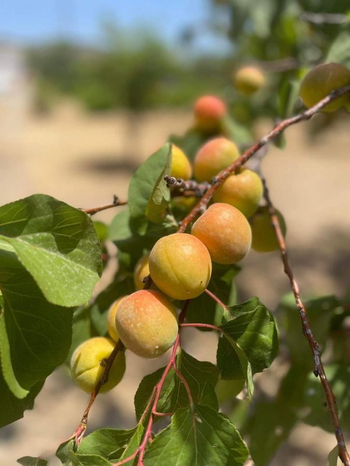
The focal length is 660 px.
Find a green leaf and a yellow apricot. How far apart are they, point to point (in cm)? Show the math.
Green leaf: pixel (149, 191), depth ≈ 47.8 cm
Yellow apricot: pixel (180, 265), depth ≈ 38.1 cm
Gap in the image plane ≈ 5.4 cm
Depth gap = 47.8 - 38.1 = 9.7 cm
Straight-line distance = sqrt(gap in the image plane^2 + depth gap^2) = sqrt(5.4^2 + 9.7^2) = 11.1 cm
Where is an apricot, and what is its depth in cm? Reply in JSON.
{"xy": [147, 323], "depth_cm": 38.6}
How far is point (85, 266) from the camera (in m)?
0.406
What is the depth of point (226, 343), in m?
0.417
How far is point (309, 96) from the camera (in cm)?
50.3
